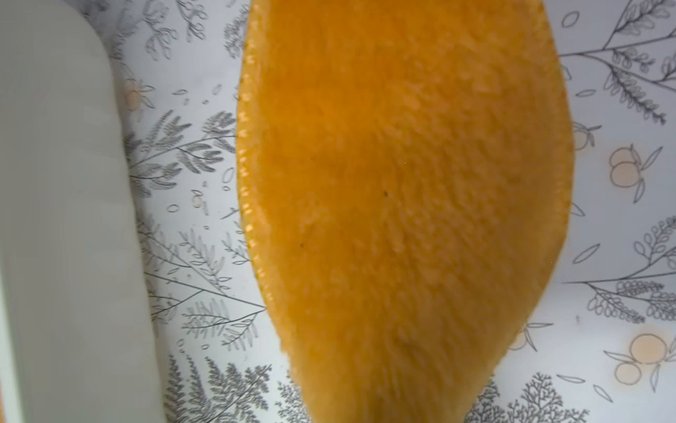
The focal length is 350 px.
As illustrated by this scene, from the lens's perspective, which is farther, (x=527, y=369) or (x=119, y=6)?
(x=119, y=6)

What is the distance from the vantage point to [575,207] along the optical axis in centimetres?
12.2

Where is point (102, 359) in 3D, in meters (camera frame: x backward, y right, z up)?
(-0.171, -0.105, -0.063)

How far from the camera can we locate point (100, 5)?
0.234 m

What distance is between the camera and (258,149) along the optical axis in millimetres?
87

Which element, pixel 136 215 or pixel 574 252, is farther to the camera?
pixel 136 215

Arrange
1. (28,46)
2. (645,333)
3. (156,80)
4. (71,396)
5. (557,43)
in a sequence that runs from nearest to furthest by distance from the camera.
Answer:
(645,333) → (557,43) → (71,396) → (28,46) → (156,80)

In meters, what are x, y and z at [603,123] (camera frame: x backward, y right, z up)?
(-0.120, 0.097, 0.030)

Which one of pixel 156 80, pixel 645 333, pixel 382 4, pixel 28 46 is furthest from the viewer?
pixel 156 80

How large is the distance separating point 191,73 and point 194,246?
8.3 cm

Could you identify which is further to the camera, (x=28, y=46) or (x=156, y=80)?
(x=156, y=80)

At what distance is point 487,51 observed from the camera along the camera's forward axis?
7.4 centimetres

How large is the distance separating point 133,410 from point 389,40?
0.195 meters

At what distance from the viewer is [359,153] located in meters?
0.079

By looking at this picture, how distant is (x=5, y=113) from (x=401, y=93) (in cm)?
16.2

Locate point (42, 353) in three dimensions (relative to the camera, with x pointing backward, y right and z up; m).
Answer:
(-0.149, -0.111, -0.052)

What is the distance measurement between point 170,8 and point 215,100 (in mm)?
54

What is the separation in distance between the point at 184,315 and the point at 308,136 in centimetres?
15.6

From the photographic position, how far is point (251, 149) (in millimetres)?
88

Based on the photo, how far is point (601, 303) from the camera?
0.116m

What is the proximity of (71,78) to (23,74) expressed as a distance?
0.072 ft

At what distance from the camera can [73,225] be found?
175mm

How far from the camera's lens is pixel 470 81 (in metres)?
0.074
